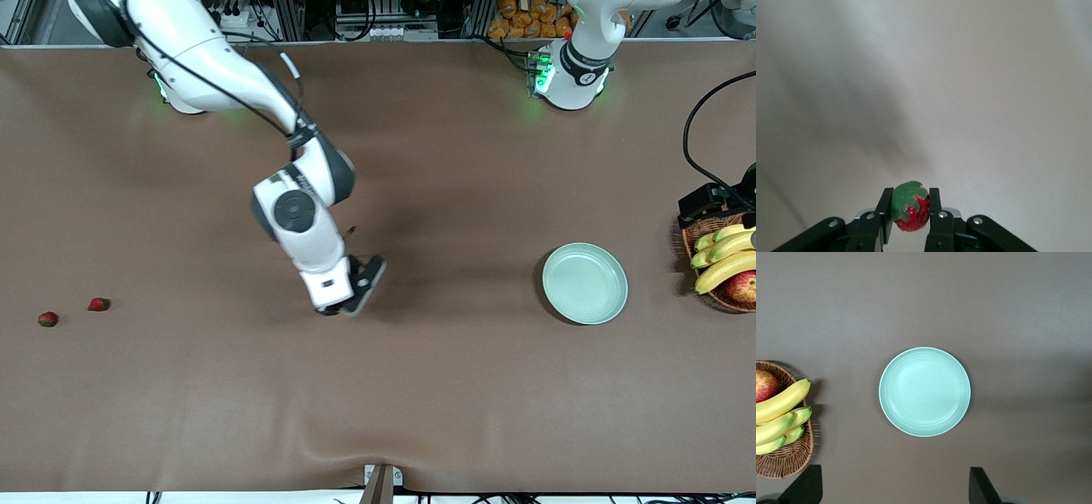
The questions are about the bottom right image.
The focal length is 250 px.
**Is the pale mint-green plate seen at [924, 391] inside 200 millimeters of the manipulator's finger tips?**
Nope

